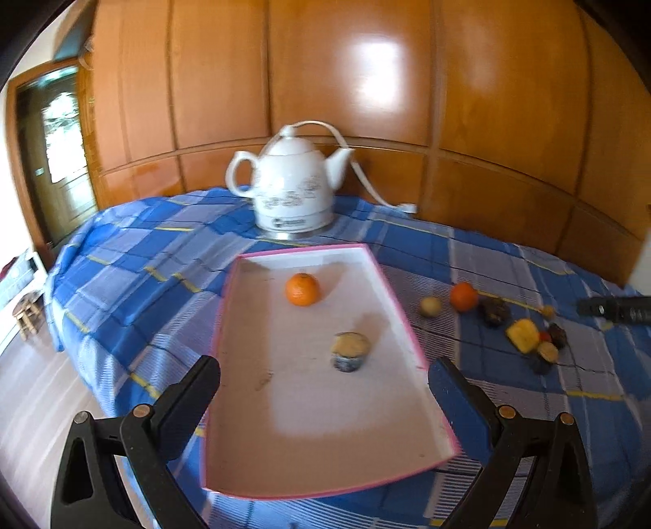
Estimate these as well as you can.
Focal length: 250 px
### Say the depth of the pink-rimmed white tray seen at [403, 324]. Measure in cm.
Roughly 24.2 cm

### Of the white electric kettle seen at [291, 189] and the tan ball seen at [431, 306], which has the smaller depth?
The tan ball

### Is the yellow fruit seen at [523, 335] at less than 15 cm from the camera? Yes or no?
No

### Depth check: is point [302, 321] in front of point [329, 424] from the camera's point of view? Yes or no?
No

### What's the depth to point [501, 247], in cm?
Roughly 42.8 cm

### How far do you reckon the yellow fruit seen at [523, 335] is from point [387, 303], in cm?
Roughly 19.1 cm

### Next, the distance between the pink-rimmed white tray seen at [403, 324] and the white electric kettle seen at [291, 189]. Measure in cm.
Roughly 27.7 cm

